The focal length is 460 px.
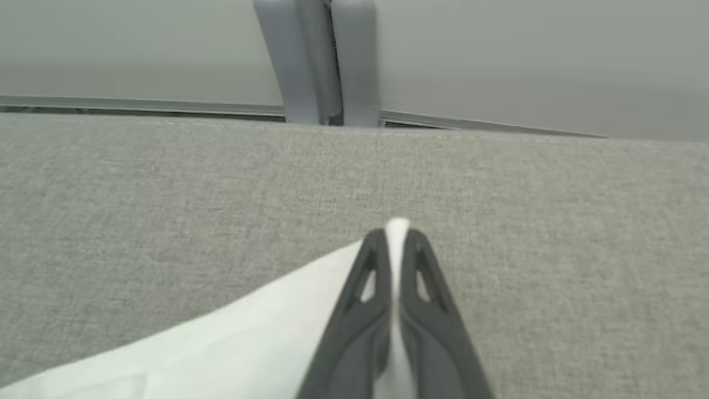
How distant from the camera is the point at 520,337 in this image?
0.474 ft

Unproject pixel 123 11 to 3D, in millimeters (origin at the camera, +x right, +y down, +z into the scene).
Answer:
(-211, -173, 441)

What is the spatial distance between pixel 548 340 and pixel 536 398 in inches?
0.78

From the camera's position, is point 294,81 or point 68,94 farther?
point 68,94

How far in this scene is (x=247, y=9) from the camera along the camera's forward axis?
422 mm

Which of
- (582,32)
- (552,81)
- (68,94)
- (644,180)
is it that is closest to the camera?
(644,180)

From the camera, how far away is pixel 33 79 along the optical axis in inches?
21.10

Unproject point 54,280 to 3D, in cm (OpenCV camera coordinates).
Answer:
(-10.8, 2.9, 17.1)

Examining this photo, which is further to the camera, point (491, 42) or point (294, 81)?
point (294, 81)

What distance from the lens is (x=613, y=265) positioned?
0.514 feet

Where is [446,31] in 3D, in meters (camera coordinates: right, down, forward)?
(0.084, -0.154, 0.414)

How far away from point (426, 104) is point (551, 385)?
0.40 meters

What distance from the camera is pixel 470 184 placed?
0.558 ft

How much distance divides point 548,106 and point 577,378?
0.40 meters

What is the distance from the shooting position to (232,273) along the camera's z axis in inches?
6.61

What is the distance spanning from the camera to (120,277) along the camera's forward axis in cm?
17.0

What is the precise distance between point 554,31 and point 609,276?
1.016 feet

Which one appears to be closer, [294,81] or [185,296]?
[185,296]

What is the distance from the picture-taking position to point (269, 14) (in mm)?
418

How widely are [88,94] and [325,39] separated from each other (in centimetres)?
29.8

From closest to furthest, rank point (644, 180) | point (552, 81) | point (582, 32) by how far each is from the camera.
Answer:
point (644, 180)
point (582, 32)
point (552, 81)

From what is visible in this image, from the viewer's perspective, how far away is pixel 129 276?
0.17 metres

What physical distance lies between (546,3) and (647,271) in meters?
0.29
